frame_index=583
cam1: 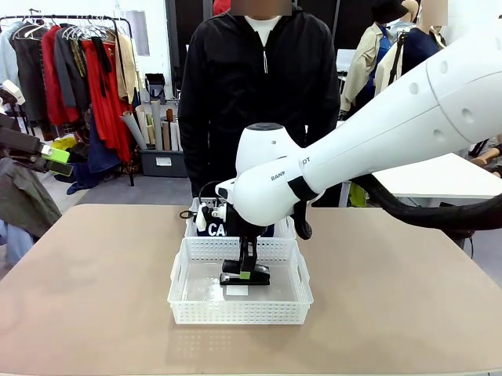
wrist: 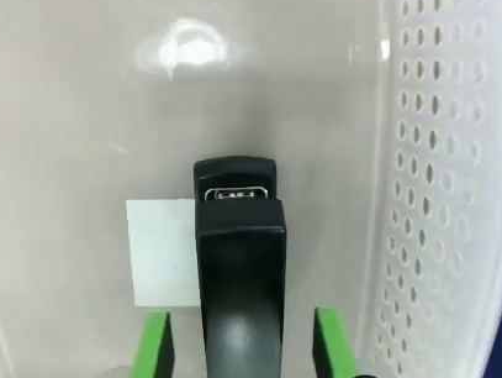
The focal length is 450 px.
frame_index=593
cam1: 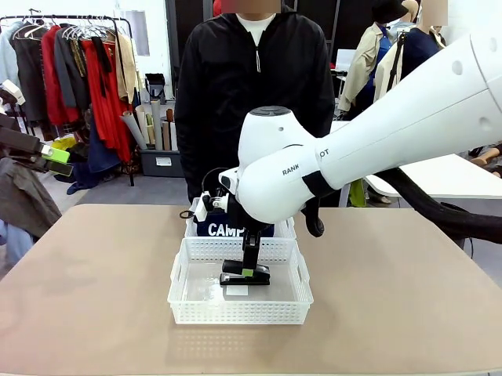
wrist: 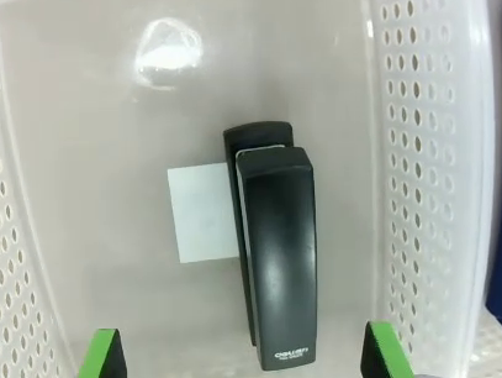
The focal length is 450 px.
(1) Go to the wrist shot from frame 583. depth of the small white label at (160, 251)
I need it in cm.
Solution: 18.8cm
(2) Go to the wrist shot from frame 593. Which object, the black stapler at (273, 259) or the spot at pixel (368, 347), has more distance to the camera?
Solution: The black stapler at (273, 259)
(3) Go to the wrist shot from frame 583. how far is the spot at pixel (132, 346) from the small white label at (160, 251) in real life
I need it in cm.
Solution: 5.3cm
